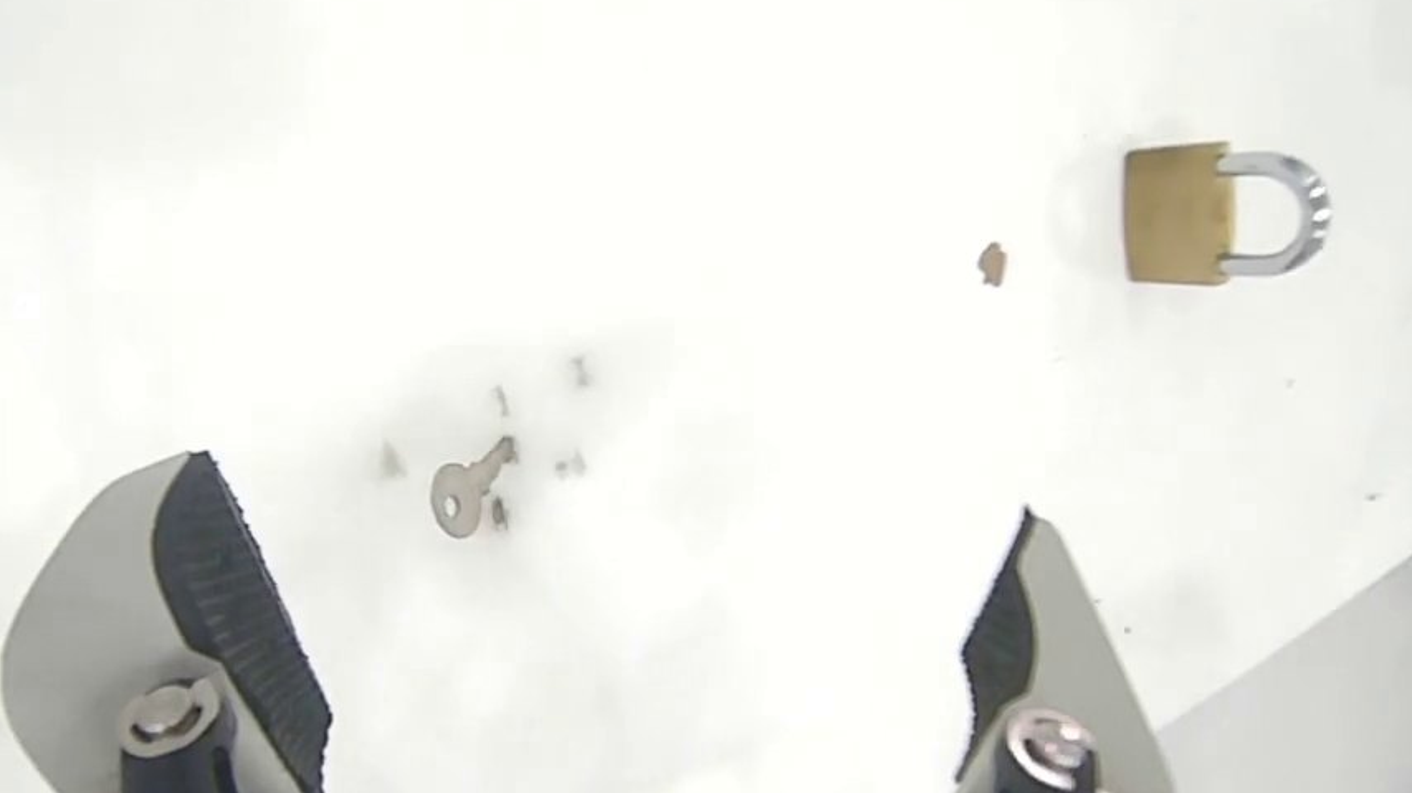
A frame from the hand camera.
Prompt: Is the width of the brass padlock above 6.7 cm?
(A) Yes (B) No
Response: (B) No

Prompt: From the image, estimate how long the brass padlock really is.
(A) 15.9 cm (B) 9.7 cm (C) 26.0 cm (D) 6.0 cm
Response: (D) 6.0 cm

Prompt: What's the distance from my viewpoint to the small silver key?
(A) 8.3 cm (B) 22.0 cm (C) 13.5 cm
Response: (B) 22.0 cm

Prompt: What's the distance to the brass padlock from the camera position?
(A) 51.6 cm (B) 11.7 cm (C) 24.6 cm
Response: (C) 24.6 cm

